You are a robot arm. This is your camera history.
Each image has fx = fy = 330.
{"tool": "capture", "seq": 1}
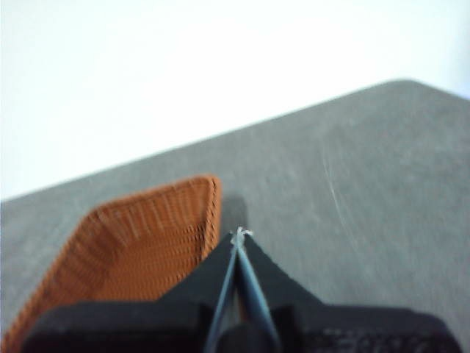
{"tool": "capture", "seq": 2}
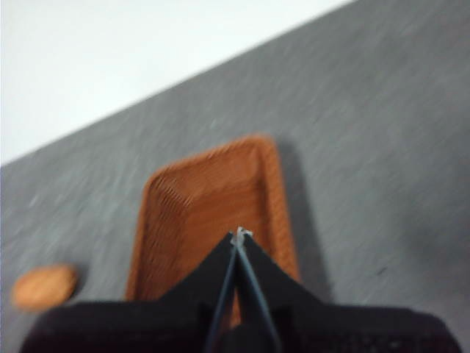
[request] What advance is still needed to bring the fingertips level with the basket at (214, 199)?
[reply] 30.9 centimetres forward.
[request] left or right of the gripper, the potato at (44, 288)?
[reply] Left, I think.
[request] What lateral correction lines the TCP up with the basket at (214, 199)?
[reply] My estimate is 3.7 centimetres to the left.
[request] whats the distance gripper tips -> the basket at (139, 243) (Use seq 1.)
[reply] Estimated at 35.8 centimetres.
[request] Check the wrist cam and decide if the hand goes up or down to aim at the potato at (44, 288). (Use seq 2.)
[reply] Shift down.
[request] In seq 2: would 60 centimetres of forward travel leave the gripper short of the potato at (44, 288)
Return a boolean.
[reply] False
